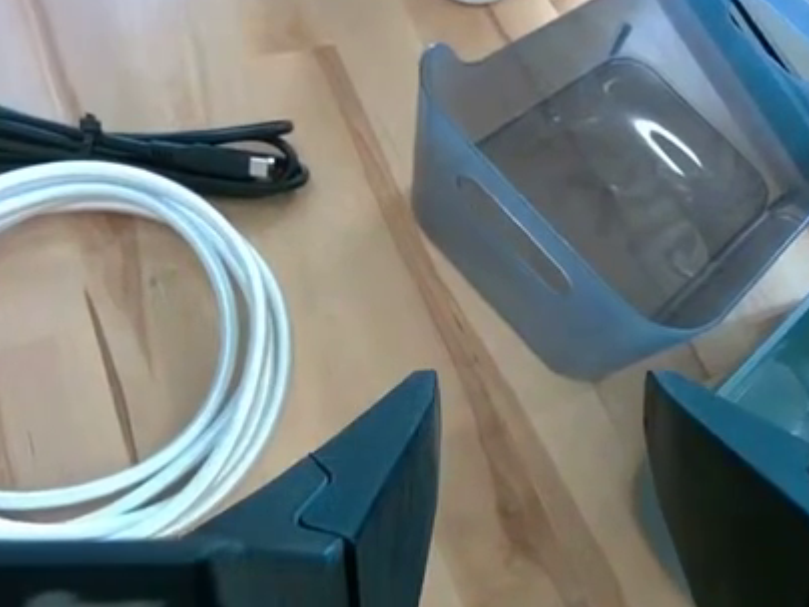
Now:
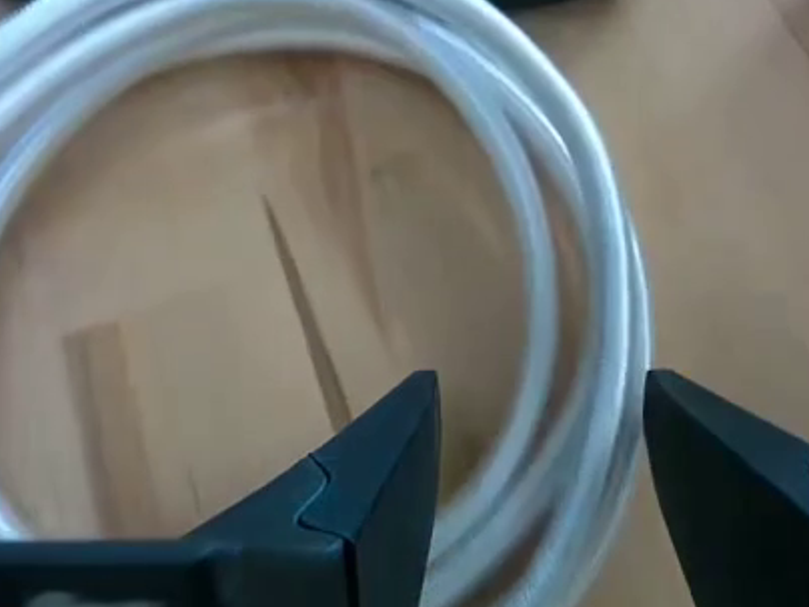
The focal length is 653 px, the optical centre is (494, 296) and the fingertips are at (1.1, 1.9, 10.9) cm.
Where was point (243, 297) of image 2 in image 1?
[68, 343]
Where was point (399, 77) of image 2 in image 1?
[170, 229]
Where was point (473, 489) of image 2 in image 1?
[179, 439]
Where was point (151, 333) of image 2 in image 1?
[10, 362]
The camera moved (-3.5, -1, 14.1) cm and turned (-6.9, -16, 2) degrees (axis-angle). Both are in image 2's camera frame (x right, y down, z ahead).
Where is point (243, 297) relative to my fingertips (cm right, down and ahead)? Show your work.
Match in image 1: (68, 343)
Lens distortion: too large to triangulate
Estimated depth ≈ 12.4 cm
Right of the camera = (x − centre x) × depth ÷ focal length = (243 − 494) × 12.4 ÷ 653 = -4.8 cm
Down from the camera = (y − centre y) × depth ÷ focal length = (297 − 296) × 12.4 ÷ 653 = 0.0 cm
Offset = (right, down, depth) − fingertips = (-4.8, 0.0, 12.4) − (1.1, 1.9, 10.9) = (-5.9, -1.9, 1.5) cm
Would closing now pinch that exact spot? no
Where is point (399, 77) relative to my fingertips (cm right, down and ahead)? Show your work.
Match in image 1: (170, 229)
Lens distortion: small
Corrected for the turn = (170, 229) rotated by (6.9, 16, -2) degrees = (368, 165)
Disparity in y = 165 − 77 = 88 px
Pixels from centre = 165 − 296 = -131 px
Depth = (focal length × move down − pixels from centre × move ahead) ÷ disparity = (653 × (-1) − (-131) × 14.1) ÷ 88 = (-653 − (-1847.1)) ÷ 88 = 1194.1 ÷ 88 = 13.6 cm
Right of the camera = (x − centre x) × depth ÷ focal length = (399 − 494) × 13.6 ÷ 653 = -2.0 cm
Down from the camera = (y − centre y) × depth ÷ focal length = (77 − 296) × 13.6 ÷ 653 = -4.6 cm
Offset = (right, down, depth) − fingertips = (-2.0, -4.6, 13.6) − (1.1, 1.9, 10.9) = (-3.1, -6.5, 2.7) cm
Would closing now pinch that exact spot? no
